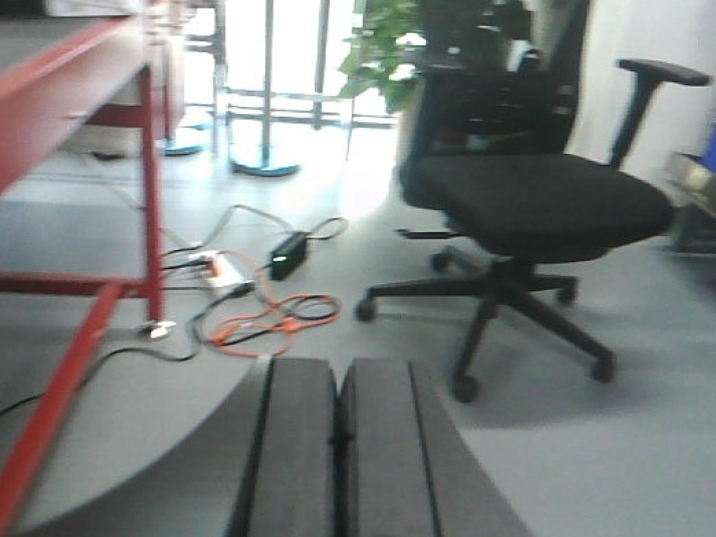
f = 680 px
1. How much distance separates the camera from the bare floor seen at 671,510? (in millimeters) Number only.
1299
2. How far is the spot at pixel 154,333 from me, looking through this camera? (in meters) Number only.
1.57
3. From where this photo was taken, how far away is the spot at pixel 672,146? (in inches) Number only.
87
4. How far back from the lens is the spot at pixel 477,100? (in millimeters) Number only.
1675
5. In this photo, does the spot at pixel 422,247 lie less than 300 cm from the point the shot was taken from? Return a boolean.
true
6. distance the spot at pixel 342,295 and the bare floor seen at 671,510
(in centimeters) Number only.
91
